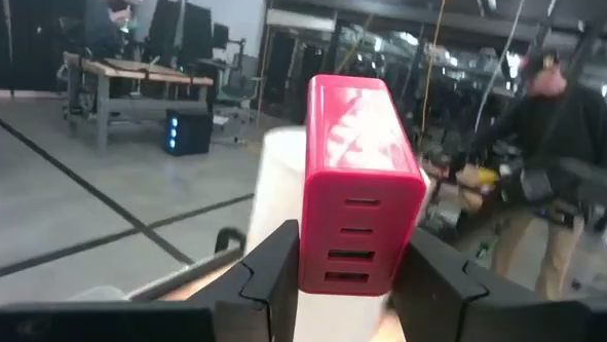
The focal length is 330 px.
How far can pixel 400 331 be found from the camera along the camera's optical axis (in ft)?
2.335

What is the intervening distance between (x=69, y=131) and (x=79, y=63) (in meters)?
0.835

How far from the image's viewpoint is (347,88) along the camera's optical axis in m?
0.097

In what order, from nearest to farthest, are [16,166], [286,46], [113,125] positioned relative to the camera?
[16,166] → [113,125] → [286,46]

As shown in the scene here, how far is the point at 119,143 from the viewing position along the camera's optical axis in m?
3.828

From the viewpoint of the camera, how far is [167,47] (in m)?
3.884

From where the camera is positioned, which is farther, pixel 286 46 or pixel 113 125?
pixel 286 46

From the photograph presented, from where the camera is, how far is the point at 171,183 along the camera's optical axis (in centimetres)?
318.7

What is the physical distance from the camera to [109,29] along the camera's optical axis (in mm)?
3455

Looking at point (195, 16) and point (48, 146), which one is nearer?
point (48, 146)

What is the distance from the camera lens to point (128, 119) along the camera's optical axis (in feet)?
11.847

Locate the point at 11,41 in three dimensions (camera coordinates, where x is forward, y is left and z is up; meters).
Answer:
(3.660, 3.114, 1.383)

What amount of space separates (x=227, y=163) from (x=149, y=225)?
65.21 inches

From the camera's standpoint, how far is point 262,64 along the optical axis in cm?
521.7

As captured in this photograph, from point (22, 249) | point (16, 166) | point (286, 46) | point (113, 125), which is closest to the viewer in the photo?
point (22, 249)

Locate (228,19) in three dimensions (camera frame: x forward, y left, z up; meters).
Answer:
(4.564, 1.013, 2.064)

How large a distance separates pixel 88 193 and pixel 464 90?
4.040 meters

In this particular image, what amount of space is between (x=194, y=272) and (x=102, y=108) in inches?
124.18

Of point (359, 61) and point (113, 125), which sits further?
point (359, 61)

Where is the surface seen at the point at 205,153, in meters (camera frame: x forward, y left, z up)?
(4.172, 1.205, 0.216)

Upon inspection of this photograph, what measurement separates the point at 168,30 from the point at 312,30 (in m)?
1.980

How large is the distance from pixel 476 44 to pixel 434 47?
471mm

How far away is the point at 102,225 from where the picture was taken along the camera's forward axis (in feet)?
7.664
